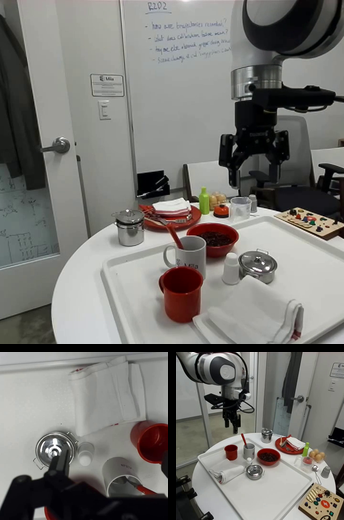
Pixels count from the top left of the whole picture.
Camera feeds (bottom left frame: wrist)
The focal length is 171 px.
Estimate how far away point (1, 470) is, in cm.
48.1
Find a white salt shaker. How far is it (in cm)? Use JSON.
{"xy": [85, 454], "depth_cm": 39.6}
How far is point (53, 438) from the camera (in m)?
0.418
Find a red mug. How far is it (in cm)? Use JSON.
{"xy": [155, 443], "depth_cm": 44.5}
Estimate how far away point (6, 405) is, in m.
0.432
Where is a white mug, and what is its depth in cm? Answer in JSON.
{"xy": [117, 469], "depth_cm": 40.2}
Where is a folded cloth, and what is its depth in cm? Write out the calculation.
Position in the image: (105, 398)
Opposite edges: (74, 403), (143, 385)
Apparent span = √((143 − 74)² + (403 − 385)²) = 71 px
Actual span ≈ 17.0 cm
Distance from the camera = focal length × actual span ÷ apparent span = 171 × 17.0 ÷ 71 = 40.9 cm
